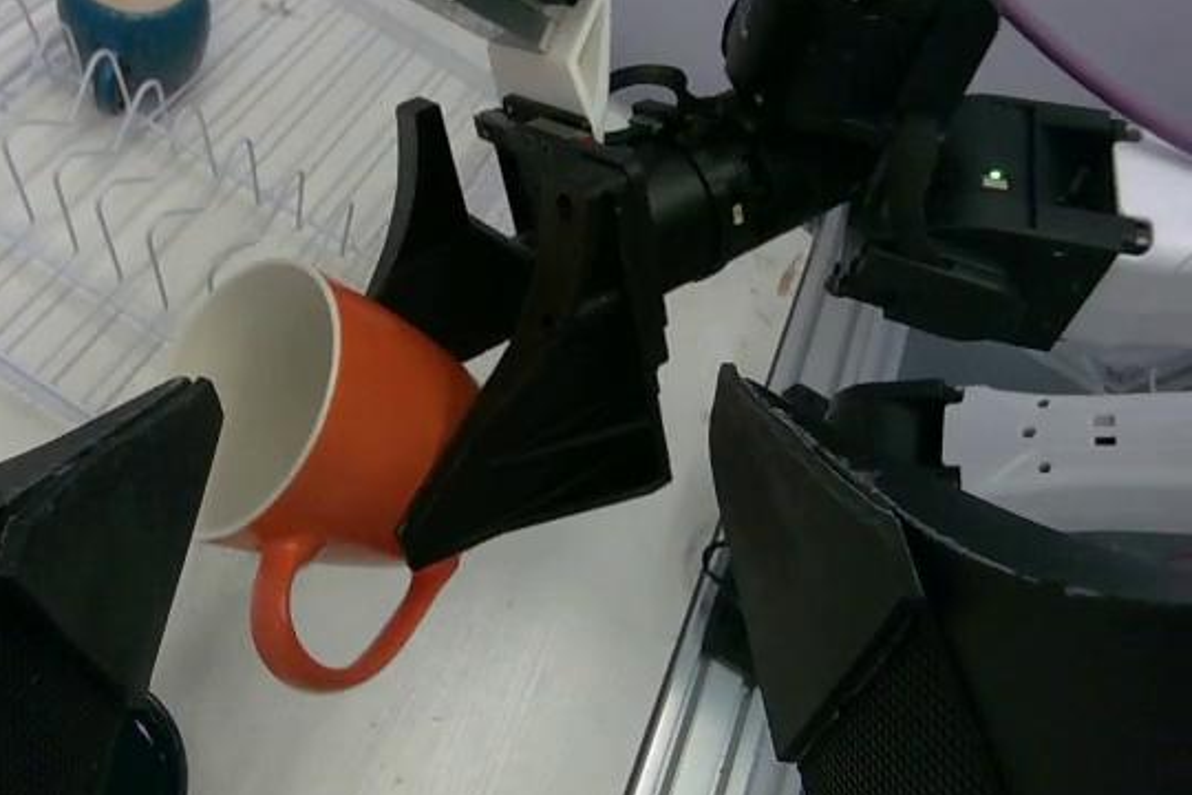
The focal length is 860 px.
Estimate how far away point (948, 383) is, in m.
0.655
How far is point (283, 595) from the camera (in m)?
0.220
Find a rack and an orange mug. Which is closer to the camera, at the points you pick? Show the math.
Rack: at (3, 257), depth ≈ 47.9 cm
Orange mug: at (343, 414), depth ≈ 22.1 cm
Compare the depths: 22.1 < 47.9
Closer: orange mug
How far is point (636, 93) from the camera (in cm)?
71.2
